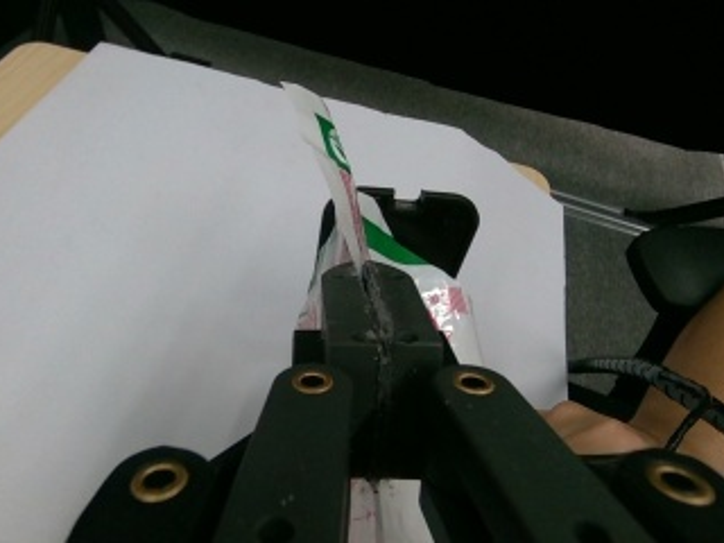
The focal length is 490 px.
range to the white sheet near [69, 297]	13.3 inches
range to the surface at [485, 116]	65.2 inches
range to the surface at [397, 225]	9.6 inches
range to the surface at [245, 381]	12.9 inches
